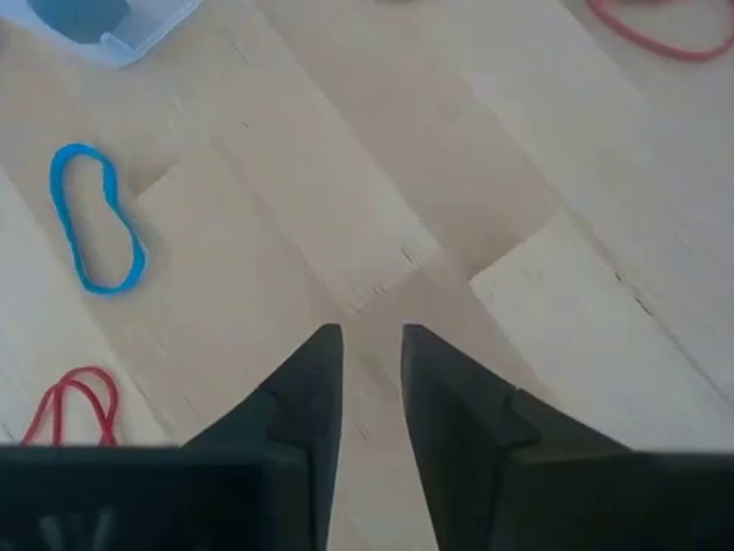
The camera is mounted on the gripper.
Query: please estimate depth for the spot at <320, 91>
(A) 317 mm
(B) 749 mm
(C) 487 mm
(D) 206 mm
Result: (D)
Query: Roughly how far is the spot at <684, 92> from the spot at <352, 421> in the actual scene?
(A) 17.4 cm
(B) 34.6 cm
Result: (A)
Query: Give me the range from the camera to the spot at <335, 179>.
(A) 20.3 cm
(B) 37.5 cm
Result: (A)
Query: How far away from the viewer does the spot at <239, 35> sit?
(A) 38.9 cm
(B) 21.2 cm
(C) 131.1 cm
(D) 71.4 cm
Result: (B)
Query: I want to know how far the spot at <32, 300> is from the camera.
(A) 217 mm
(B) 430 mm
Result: (A)
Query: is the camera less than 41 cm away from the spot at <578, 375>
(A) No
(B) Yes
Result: (B)
